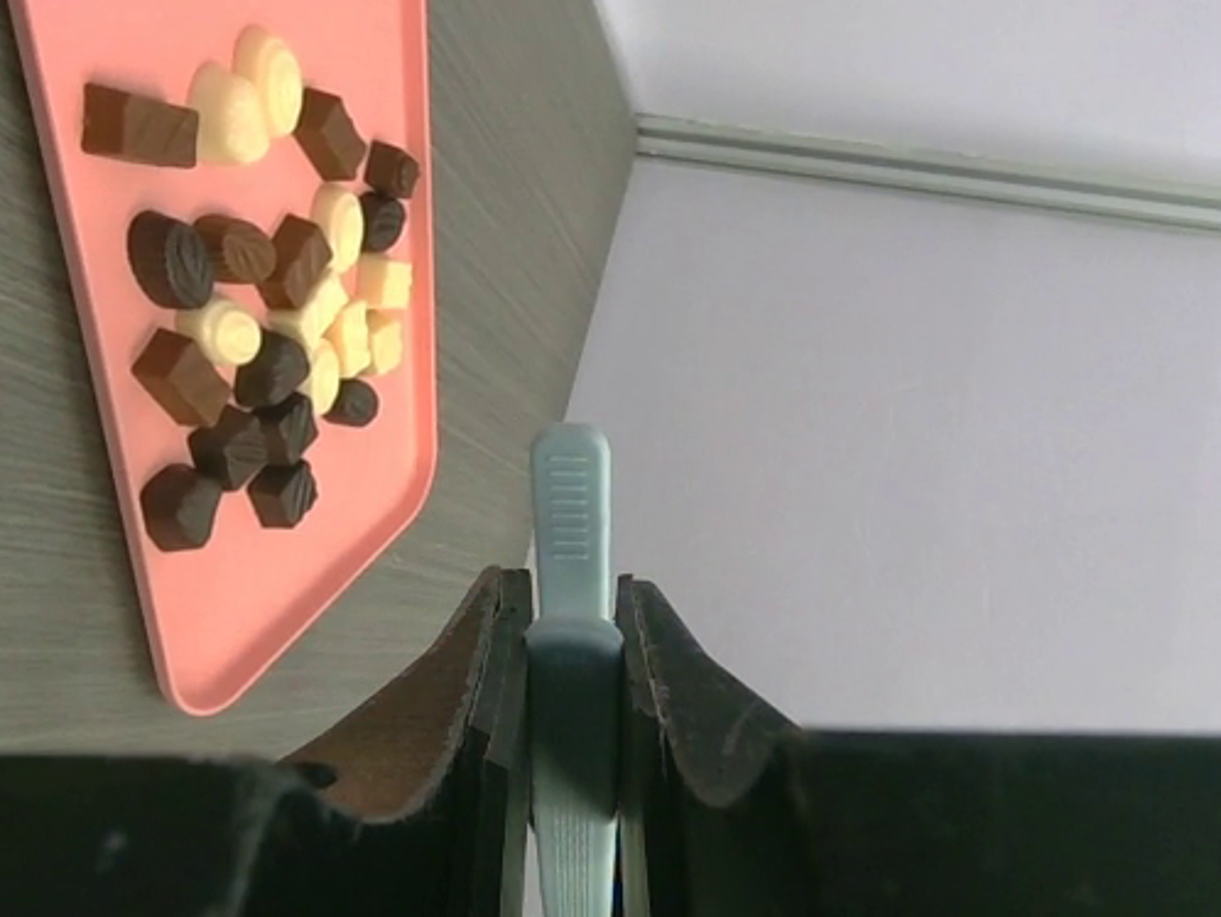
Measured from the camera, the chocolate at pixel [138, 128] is 0.287 metres away.
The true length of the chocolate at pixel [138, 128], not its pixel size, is 0.034 metres.
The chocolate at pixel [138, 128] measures 0.019 metres across.
